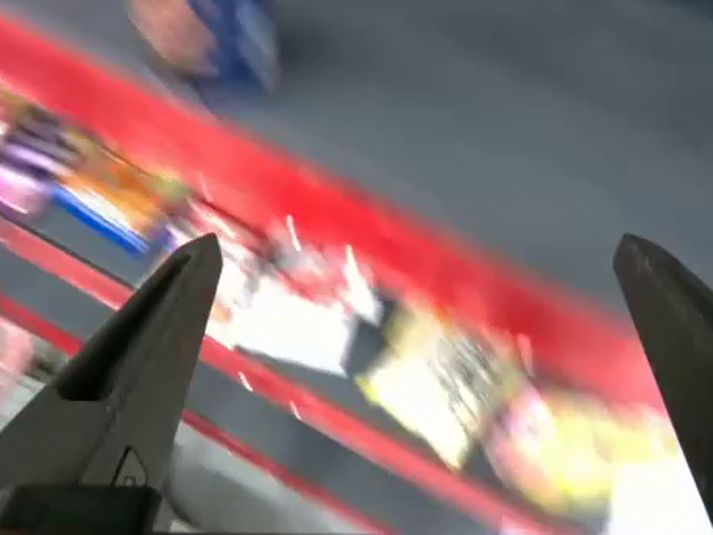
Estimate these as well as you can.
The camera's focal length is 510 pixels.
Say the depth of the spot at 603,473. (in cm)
51.0 centimeters
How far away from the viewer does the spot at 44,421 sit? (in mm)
73 millimeters
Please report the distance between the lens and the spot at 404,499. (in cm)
95.9 centimeters
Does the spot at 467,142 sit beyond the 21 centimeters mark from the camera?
yes
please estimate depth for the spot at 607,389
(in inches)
9.8 inches
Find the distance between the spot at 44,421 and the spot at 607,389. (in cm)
24.7 centimeters
